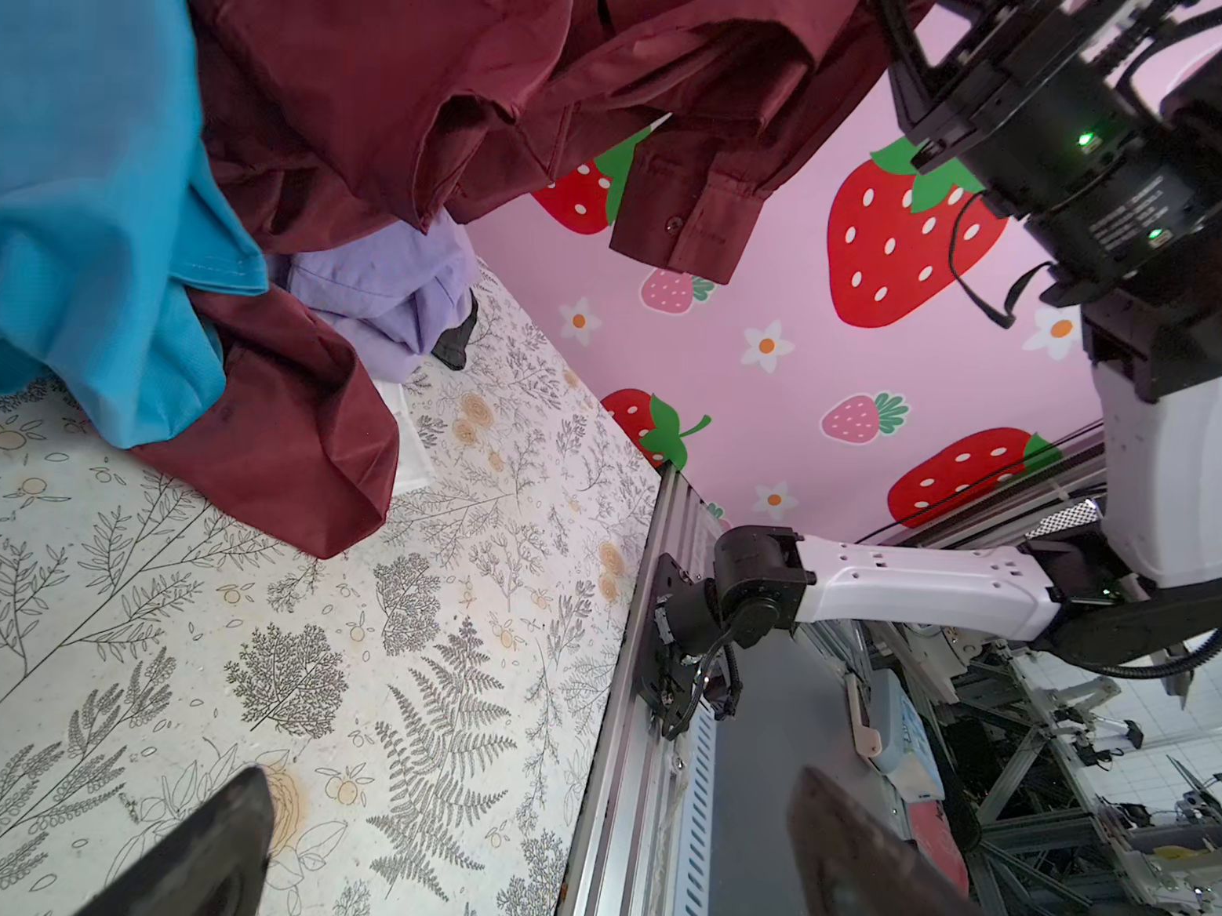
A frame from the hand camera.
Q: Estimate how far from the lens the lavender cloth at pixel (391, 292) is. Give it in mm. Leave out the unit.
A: 359
